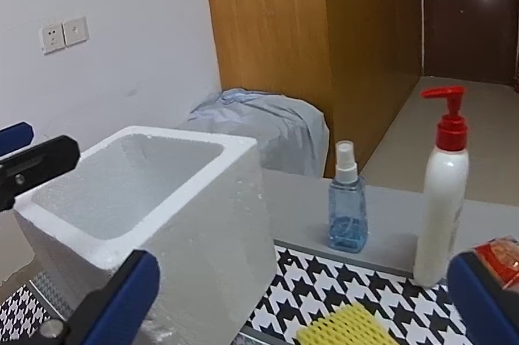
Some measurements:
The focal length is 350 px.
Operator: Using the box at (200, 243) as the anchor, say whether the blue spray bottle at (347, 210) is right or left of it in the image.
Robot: right
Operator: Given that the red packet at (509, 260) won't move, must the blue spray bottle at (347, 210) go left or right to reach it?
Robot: right
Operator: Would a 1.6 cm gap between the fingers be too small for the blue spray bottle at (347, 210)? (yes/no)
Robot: Yes
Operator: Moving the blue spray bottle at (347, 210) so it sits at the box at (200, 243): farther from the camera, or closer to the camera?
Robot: closer
